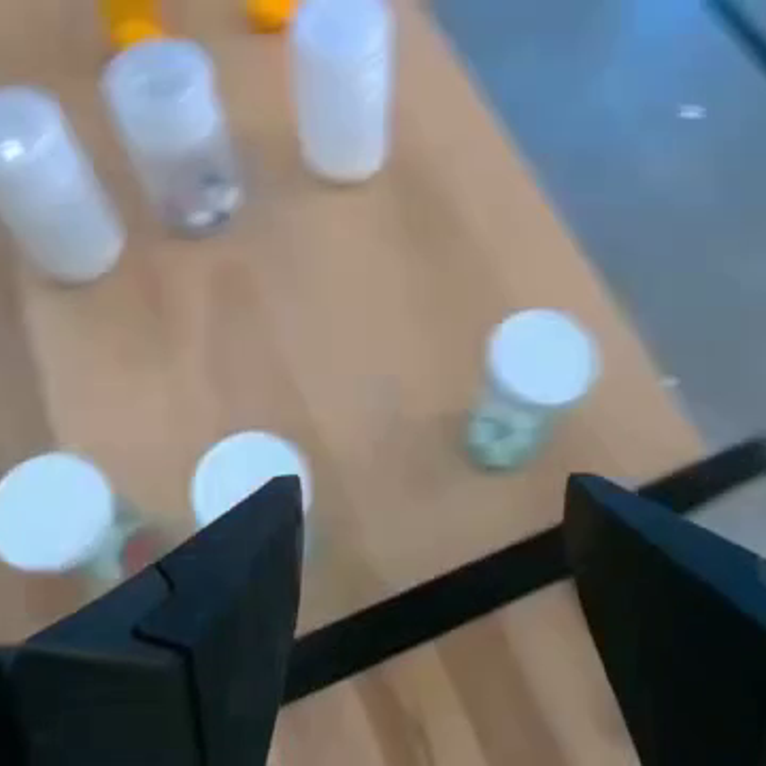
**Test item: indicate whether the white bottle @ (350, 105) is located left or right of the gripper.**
left

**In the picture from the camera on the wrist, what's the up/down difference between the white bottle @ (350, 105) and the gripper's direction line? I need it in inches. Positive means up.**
+2.5

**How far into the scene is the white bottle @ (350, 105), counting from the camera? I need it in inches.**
9.0

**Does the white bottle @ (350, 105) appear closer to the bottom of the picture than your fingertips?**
no

